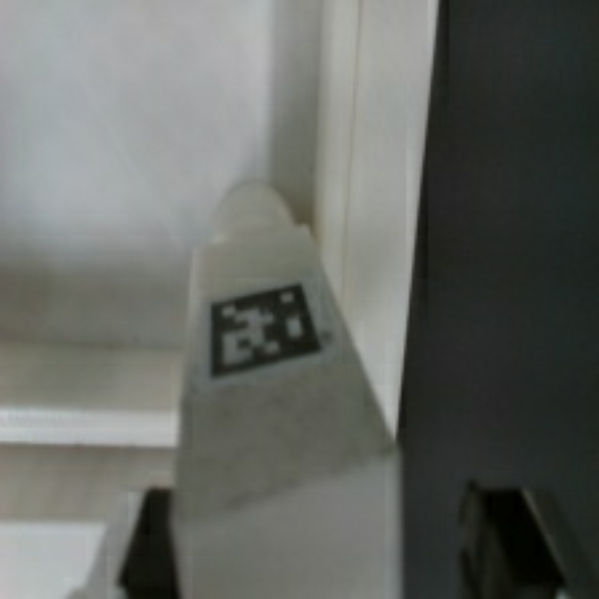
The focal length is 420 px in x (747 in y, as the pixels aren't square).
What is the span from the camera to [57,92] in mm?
130

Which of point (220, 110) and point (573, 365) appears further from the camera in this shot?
point (573, 365)

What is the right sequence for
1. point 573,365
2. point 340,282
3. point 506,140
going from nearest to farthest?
point 340,282 < point 506,140 < point 573,365

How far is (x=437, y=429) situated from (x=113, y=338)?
0.12 meters

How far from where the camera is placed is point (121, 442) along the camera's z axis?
12.7cm

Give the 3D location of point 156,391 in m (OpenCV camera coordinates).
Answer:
(-0.046, 0.017, 0.133)

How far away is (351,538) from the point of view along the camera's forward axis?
0.07 metres

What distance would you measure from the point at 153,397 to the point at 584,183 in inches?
6.27

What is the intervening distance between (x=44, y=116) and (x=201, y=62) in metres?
0.05

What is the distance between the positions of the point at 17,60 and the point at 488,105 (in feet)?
0.50

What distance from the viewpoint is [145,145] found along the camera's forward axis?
13.6cm

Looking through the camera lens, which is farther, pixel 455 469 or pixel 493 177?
pixel 455 469

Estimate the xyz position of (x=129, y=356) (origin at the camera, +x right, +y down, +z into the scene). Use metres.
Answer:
(-0.059, 0.012, 0.143)

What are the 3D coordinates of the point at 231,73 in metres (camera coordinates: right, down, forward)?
(-0.023, -0.040, 0.134)

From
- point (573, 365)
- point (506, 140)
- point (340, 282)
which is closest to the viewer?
point (340, 282)

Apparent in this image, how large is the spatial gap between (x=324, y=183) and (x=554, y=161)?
9.4 centimetres

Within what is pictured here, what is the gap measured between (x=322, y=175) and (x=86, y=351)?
8.6 cm

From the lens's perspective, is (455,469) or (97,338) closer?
(97,338)

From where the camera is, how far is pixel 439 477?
176mm

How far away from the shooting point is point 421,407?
0.17 m

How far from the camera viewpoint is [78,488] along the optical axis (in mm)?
134

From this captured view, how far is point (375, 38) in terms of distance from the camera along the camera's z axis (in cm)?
11.3

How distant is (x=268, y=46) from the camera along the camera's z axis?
0.13 m
